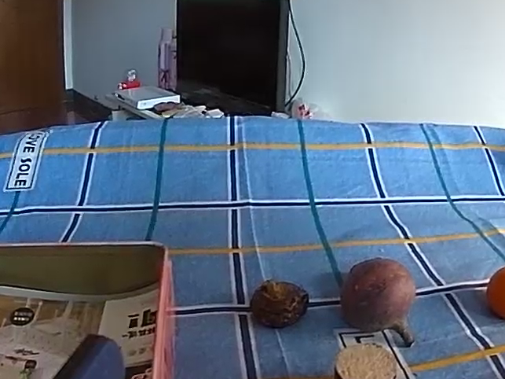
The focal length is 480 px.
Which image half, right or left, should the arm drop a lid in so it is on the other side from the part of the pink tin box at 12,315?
right
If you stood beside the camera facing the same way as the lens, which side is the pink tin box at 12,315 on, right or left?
left
